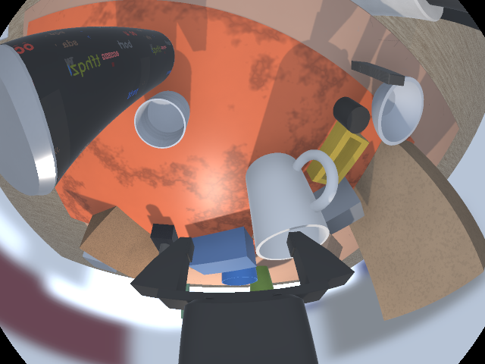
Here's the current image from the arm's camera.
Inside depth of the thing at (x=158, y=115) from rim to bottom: 1.0 inches
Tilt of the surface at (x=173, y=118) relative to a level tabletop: 0°
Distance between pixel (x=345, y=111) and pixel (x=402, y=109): 3.8 inches
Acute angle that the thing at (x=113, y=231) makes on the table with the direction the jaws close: 73°
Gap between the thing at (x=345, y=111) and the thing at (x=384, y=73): 1.2 inches
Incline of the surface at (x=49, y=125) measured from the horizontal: 87°
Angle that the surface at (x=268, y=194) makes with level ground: 90°
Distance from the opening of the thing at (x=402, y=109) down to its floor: 1.2 inches
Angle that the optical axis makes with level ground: 46°
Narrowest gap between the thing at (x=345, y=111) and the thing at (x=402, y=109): 0.2 inches
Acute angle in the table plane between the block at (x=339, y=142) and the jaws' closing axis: 71°
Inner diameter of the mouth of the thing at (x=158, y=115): 1.7 inches
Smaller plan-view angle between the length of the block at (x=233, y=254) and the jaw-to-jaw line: 18°
